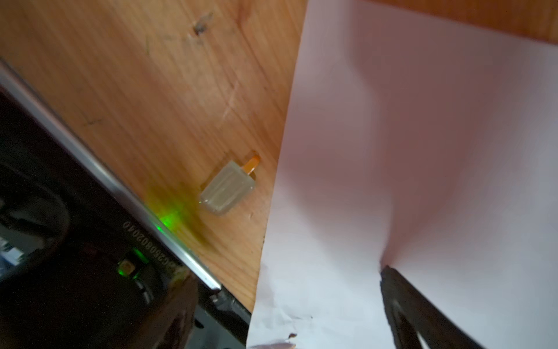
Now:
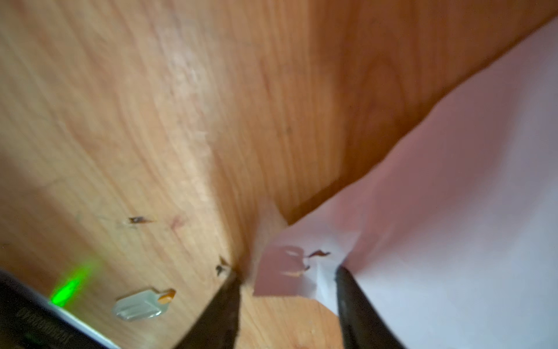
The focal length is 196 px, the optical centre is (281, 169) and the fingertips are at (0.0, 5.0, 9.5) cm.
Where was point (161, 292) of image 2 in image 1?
[245, 162]
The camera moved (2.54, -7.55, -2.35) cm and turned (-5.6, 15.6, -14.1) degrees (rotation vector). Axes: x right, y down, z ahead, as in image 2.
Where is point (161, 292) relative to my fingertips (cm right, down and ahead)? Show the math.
Same point in image 1: (245, 162)
Lens distortion: small
With the camera's turn undone = (245, 162) rotated by (5.6, -15.6, 14.1) degrees = (191, 125)
Parallax in y = 125 - 292 = -167 px
Pixels from centre = 125 - 169 = -44 px
Depth = (focal length * move down - pixels from centre * move ahead) / parallax = (196 * (-7.55) - (-44) * (-2.35)) / (-167) = (-1479.8 - 103.4) / (-167) = -1583.2 / (-167) = 9.5 cm
Right of the camera: about -5.8 cm
Down from the camera: about 5.6 cm
From the fingertips = (right, down, depth) - fingertips = (-5.8, 5.6, 9.5) - (0.0, 5.0, 9.5) = (-5.8, 0.6, 0.0) cm
Is that point where the fingertips would close? no
